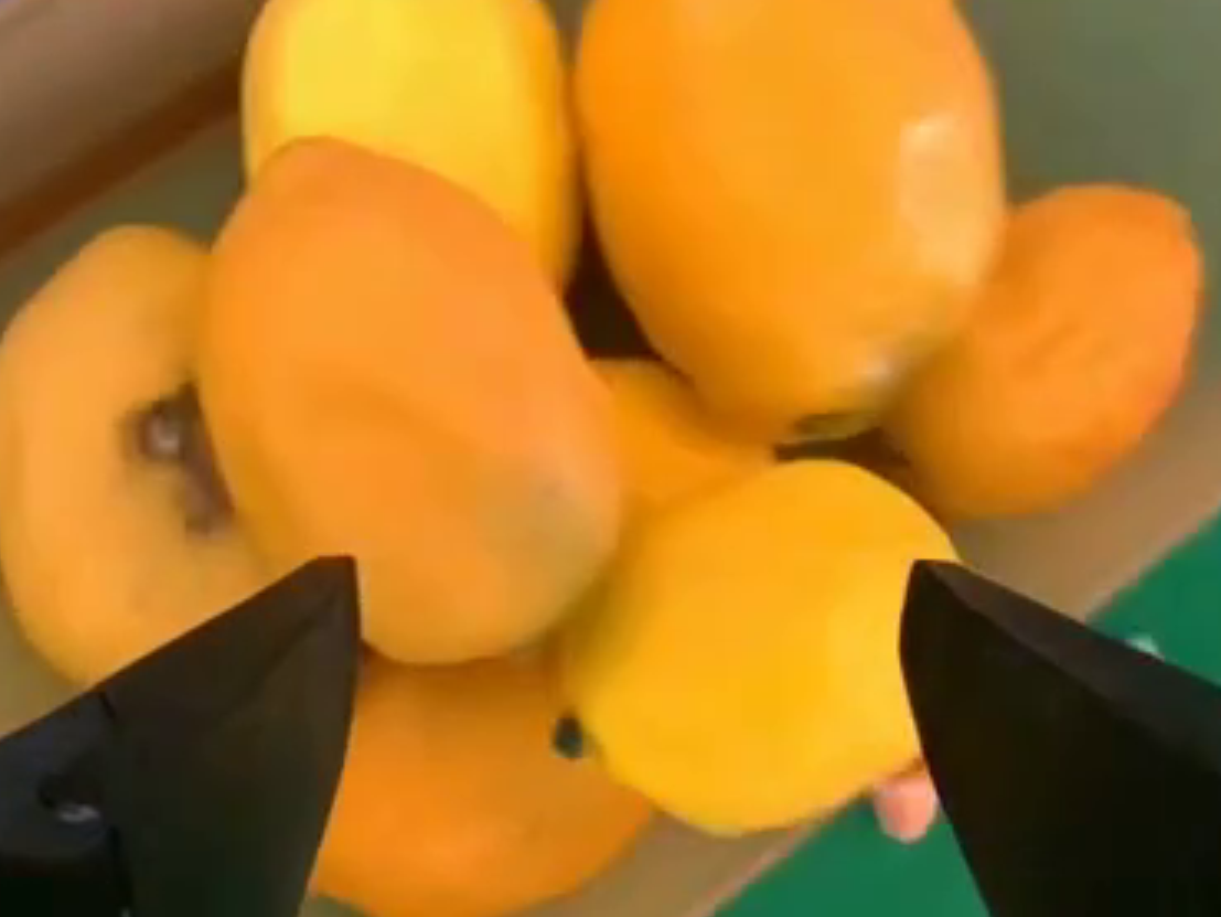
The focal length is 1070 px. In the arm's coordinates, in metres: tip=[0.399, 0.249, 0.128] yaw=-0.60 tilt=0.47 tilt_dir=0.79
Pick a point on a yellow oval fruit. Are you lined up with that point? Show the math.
Yellow oval fruit: at (1040, 395)
Where the gripper would land: (581, 592)
Gap right in the image ~ 0.092 m
Gap up in the image ~ 0.034 m
Image right, in the arm's axes = (cos(yaw), sin(yaw)) = (cos(-0.60), sin(-0.60)) = (0.825, -0.565)
Image up, in the arm's axes = (-sin(yaw), cos(yaw)) = (0.565, 0.825)
Move = gap right * image right + gap up * image up = 0.092 * (0.825, -0.565) + 0.034 * (0.565, 0.825) = (0.095, -0.024) m
Goal = tip + move = (0.399, 0.249) + (0.095, -0.024) = (0.494, 0.225) m
Distance to move = sqrt(0.095**2 + (-0.024)**2) = 0.098 m
Lined up (within 0.02 m)? 0.098 >= 0.02, so no
